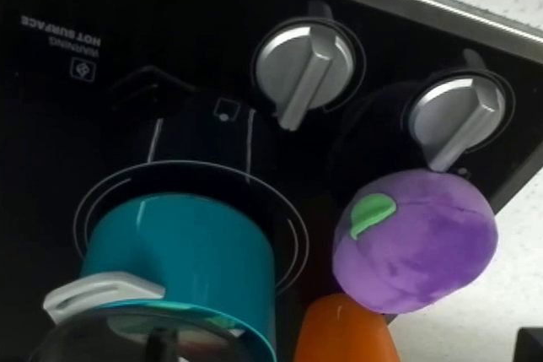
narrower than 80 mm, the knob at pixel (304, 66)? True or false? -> true
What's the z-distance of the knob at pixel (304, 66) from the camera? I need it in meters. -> It's 0.260 m away.
